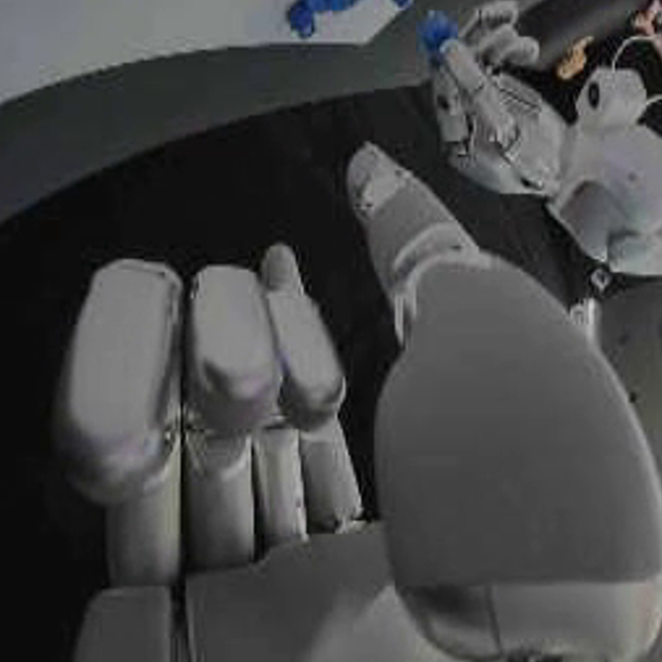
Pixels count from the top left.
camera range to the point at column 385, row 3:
29.4 centimeters.
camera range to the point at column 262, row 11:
21.3 centimeters.
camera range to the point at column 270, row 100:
38.8 centimeters.
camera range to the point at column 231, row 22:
20.5 centimeters.
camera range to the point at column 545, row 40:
110.8 centimeters.
